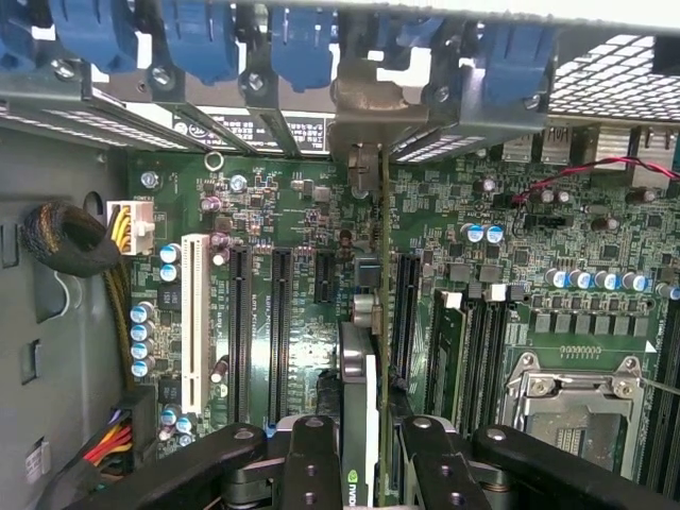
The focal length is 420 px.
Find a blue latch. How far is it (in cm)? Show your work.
Position in the image: (302, 43)
Opposite edges: (272, 49), (330, 50)
Span in the image = √((330 − 272)² + (50 − 49)²) = 58 px
Real span ≈ 1.1 cm
Depth = focal length × real span / span in the image = 420 × 1.1 / 58 = 8.0 cm
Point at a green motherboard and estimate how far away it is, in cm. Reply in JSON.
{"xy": [532, 244], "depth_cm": 20.9}
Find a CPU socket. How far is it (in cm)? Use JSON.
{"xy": [579, 409], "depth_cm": 22.0}
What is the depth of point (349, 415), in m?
0.13
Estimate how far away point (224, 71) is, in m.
0.08
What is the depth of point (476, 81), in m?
0.09
